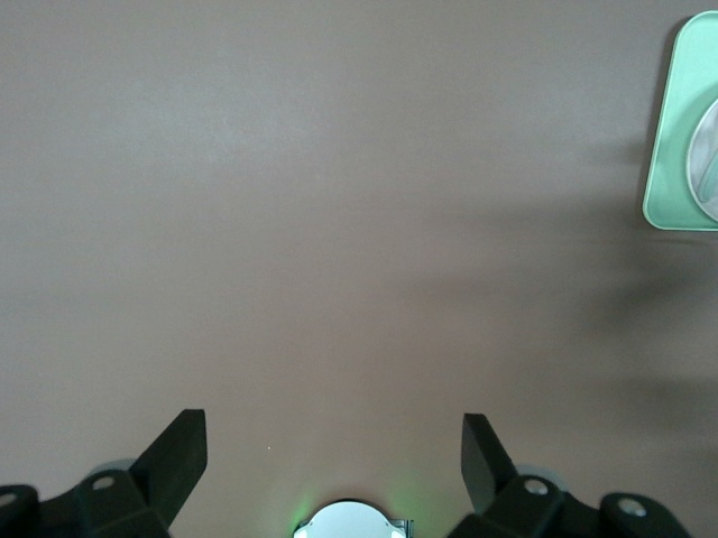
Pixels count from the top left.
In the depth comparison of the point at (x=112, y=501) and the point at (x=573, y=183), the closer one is the point at (x=112, y=501).
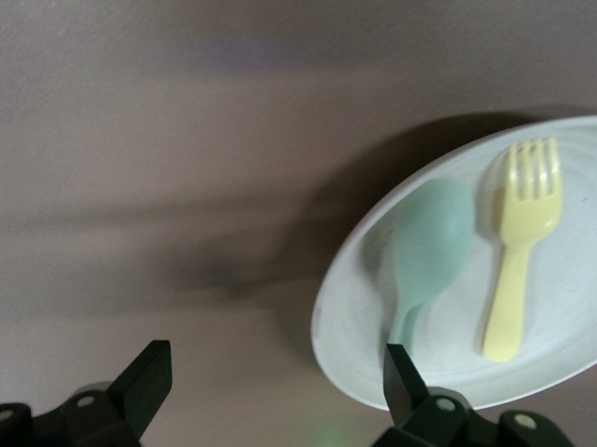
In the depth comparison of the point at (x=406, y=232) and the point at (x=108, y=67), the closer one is the point at (x=108, y=67).
